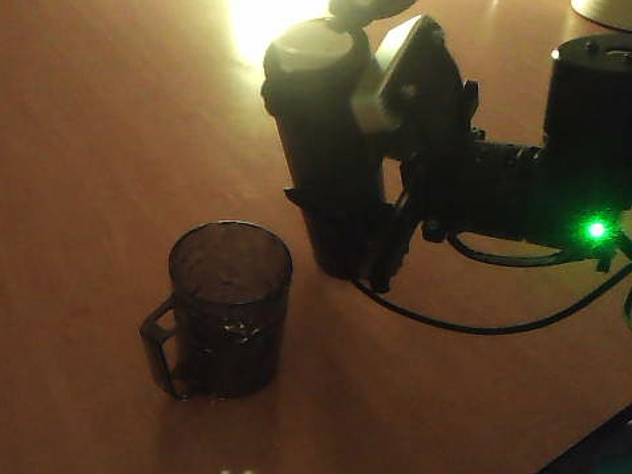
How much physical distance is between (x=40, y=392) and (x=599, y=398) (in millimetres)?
398

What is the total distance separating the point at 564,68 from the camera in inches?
12.48

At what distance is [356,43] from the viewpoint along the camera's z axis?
0.35 meters

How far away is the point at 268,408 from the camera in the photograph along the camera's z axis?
16.22 inches

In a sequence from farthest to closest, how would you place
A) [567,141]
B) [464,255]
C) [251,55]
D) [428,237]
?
[251,55], [464,255], [428,237], [567,141]

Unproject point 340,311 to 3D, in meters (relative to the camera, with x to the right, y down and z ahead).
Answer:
(0.020, 0.060, 0.488)

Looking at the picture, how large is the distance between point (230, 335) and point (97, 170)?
0.32 m

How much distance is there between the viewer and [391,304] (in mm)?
495

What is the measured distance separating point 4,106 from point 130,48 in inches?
8.10

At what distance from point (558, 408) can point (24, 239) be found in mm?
451

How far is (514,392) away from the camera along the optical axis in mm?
445

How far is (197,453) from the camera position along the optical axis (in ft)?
1.25

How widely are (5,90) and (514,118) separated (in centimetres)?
61.4

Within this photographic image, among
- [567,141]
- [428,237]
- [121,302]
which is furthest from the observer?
[121,302]

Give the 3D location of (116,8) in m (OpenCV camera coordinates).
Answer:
(-0.303, -0.345, 0.916)

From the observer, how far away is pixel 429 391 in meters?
0.44

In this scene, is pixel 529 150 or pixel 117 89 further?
pixel 117 89

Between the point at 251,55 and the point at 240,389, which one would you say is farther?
the point at 251,55

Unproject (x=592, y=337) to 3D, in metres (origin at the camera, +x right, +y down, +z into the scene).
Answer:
(0.223, 0.082, 0.495)

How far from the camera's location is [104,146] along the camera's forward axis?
2.093ft

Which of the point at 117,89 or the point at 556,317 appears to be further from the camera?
the point at 117,89

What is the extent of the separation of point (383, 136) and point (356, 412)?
0.630 ft

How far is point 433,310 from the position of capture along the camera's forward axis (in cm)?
49.9
